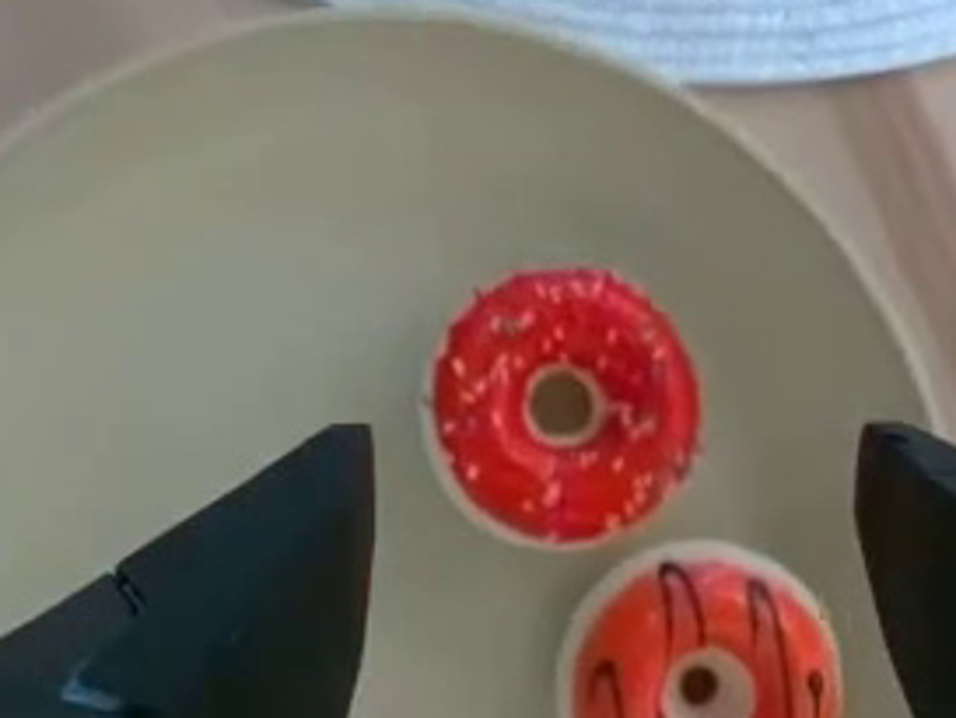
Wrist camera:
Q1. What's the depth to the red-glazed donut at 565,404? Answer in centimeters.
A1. 19.5

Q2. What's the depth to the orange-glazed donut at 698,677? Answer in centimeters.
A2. 18.7

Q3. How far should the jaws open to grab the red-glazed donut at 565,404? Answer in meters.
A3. 0.046

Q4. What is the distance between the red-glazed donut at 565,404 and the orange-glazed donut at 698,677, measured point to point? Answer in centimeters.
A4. 5.0

